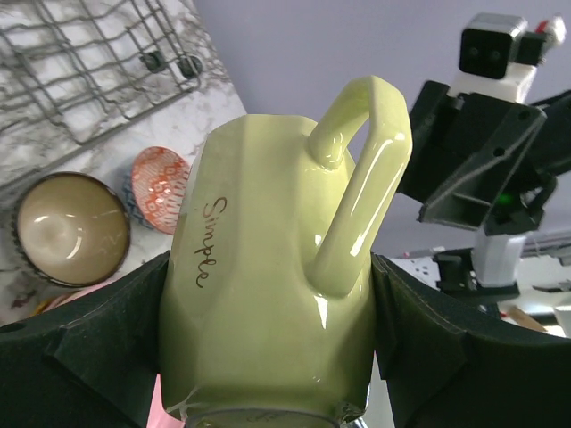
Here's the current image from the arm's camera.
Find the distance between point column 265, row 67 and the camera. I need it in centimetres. 76 centimetres
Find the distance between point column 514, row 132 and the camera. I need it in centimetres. 26 centimetres
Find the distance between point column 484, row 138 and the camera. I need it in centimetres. 28 centimetres
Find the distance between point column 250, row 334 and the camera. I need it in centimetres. 10 centimetres
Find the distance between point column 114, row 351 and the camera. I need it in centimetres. 9 centimetres
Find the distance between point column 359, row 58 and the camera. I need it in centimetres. 70 centimetres
